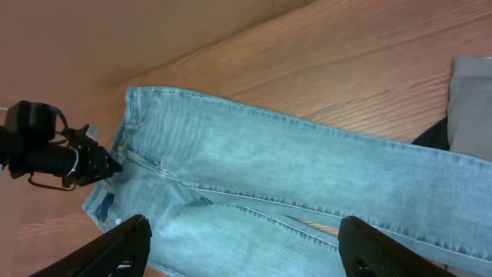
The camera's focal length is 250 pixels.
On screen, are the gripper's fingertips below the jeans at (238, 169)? Yes.
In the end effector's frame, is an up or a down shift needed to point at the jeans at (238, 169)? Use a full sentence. In the gripper frame, pointing straight at the jeans at (238, 169) requires the gripper to move down.
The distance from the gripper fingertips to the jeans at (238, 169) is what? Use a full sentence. From the fingertips, the distance to the jeans at (238, 169) comes to 17.5 inches.
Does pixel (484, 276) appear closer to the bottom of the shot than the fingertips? Yes.
